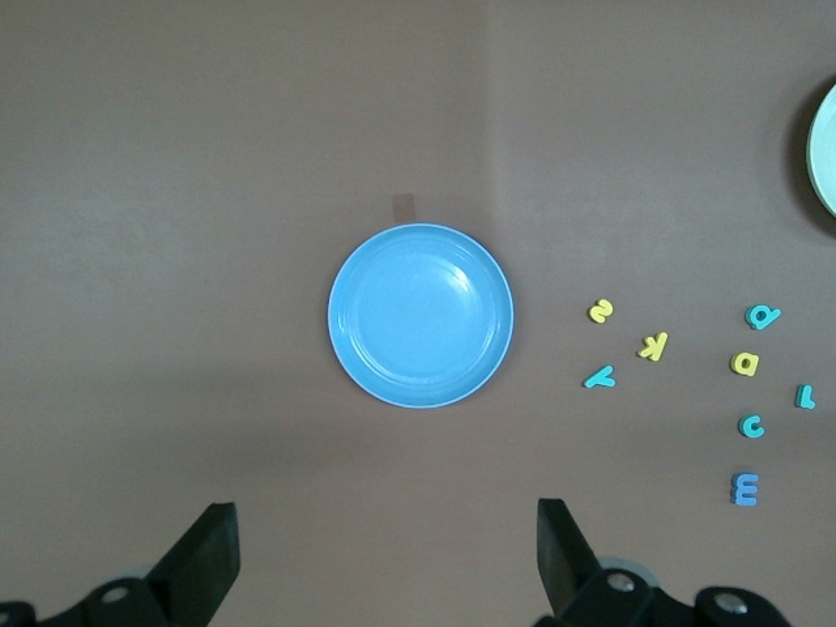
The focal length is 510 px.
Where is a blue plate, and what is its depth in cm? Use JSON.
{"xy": [419, 306], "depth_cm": 55.7}
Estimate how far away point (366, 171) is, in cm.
55.3
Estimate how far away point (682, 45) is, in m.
0.542
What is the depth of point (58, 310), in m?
0.565
